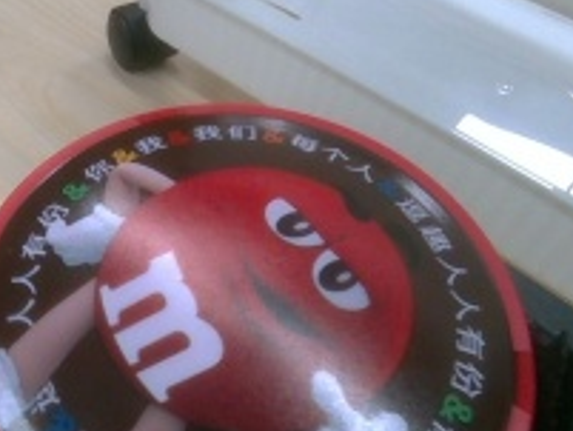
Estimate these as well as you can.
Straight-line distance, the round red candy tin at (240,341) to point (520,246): 0.19 m.
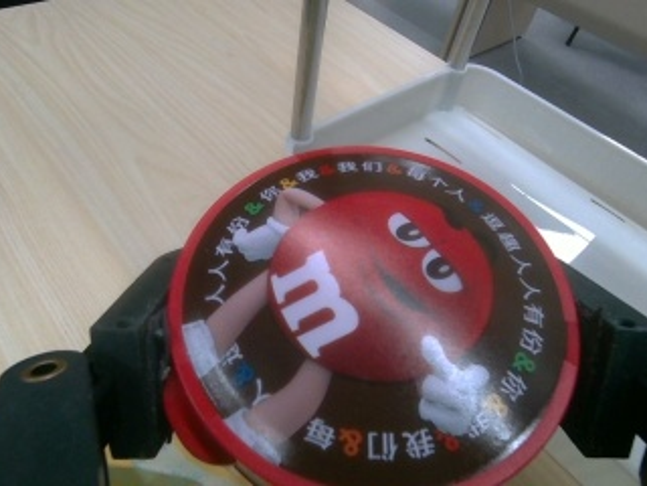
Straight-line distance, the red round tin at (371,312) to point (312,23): 0.19 m.
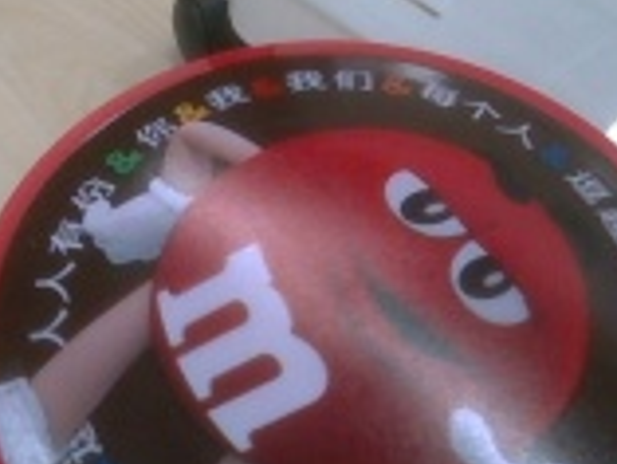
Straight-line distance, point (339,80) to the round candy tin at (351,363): 0.03 m.
